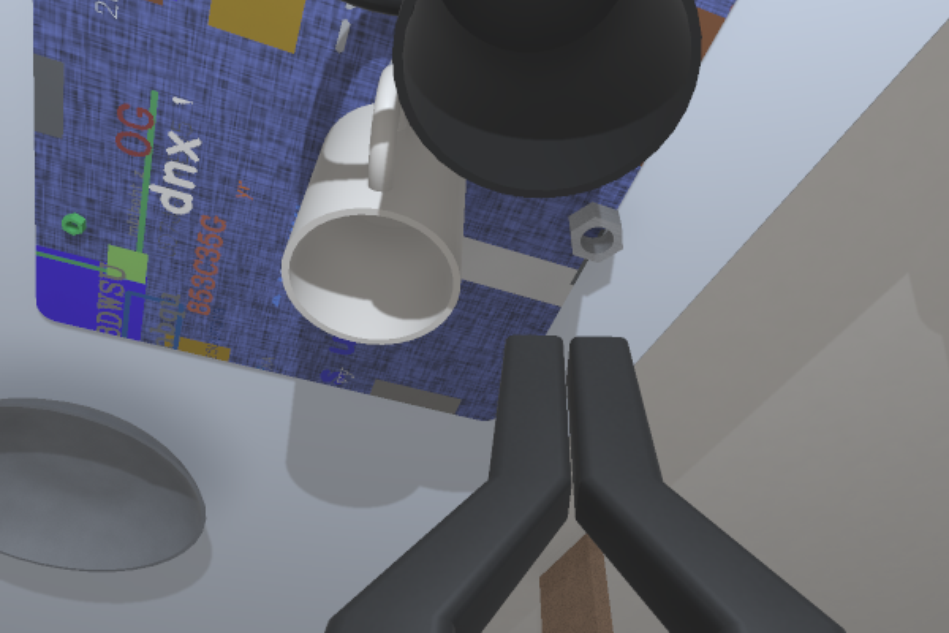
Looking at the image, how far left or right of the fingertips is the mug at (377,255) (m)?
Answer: 0.075 m left.
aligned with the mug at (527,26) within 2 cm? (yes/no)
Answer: No.
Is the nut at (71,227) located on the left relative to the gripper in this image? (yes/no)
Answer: Yes.
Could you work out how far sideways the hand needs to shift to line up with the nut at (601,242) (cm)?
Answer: 3.7 cm right.
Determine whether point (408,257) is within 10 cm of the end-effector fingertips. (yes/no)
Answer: No.
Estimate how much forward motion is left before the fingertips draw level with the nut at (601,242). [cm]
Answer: 21.9 cm.
